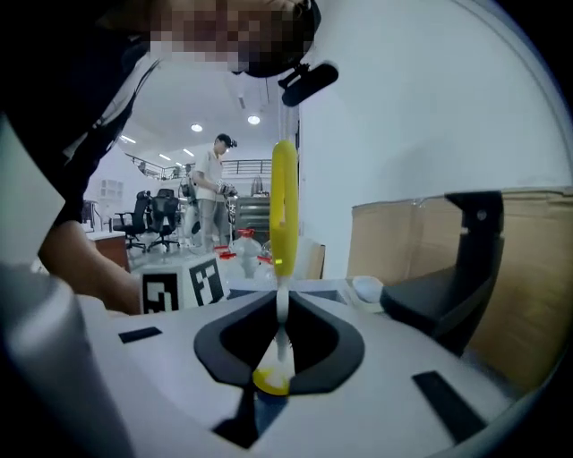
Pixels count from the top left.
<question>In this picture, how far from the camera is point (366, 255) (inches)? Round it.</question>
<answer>15 inches</answer>
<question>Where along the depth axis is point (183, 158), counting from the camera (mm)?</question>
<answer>5207 millimeters</answer>
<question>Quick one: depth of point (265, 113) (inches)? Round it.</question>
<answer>173 inches</answer>
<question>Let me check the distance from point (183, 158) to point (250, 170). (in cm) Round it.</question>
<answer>343 centimeters</answer>
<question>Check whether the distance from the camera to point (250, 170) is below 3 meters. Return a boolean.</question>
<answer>false</answer>
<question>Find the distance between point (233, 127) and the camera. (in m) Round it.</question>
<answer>4.82 meters</answer>
